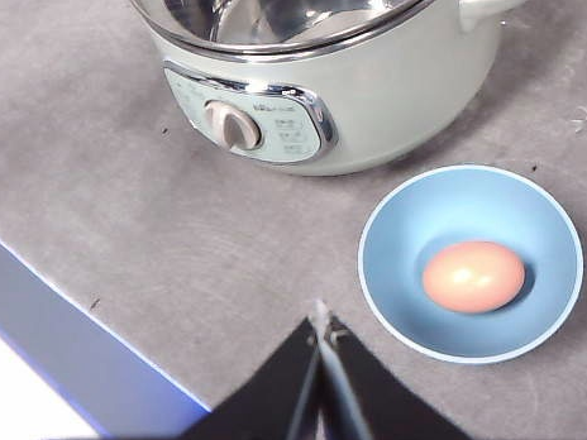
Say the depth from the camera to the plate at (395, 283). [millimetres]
350 mm

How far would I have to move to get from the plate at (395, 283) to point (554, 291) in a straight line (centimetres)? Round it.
9 cm

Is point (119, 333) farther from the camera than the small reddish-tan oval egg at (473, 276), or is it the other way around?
Point (119, 333)

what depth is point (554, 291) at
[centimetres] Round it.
31 cm

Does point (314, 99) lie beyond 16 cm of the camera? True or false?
True

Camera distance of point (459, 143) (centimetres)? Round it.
42 cm

